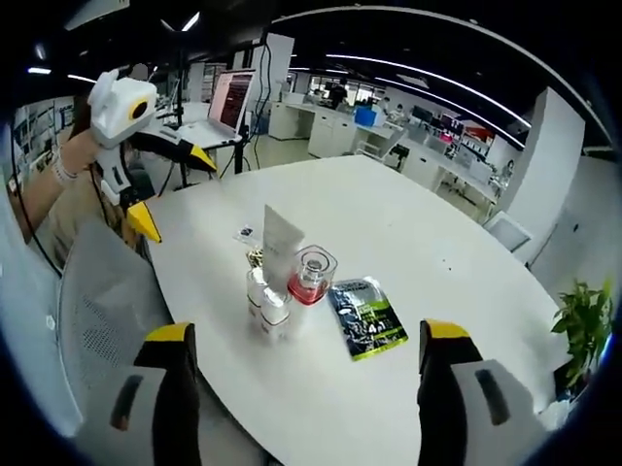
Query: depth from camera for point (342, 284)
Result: About 38.6 cm.
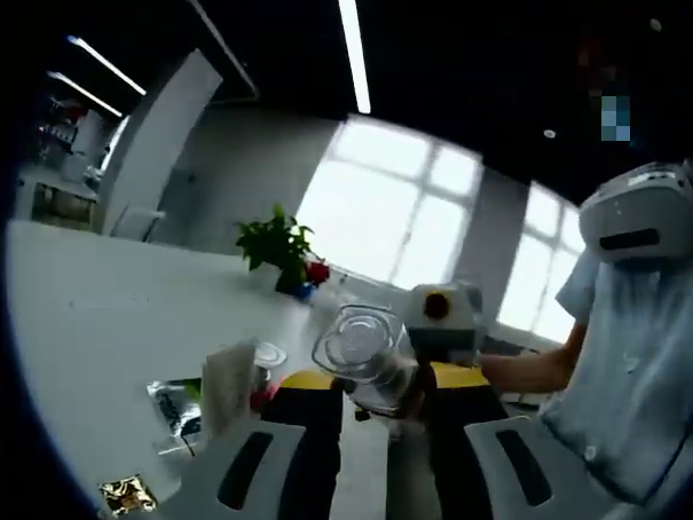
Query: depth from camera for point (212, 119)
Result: About 265.4 cm.
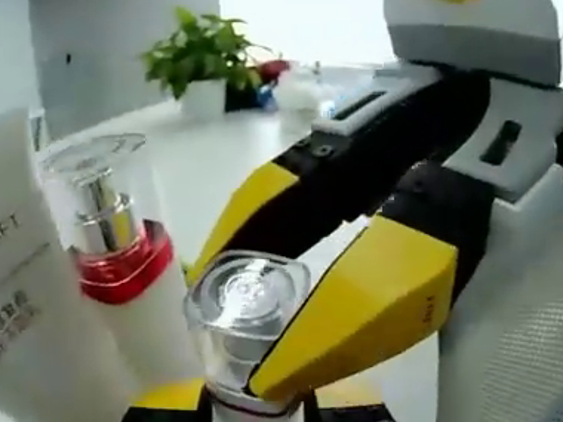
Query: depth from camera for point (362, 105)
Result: About 11.2 cm.
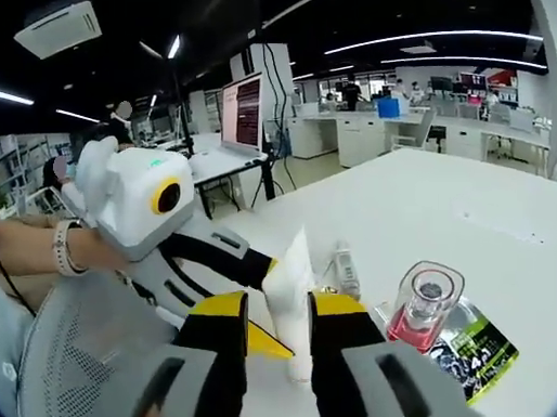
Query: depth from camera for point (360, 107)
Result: About 383.6 cm.
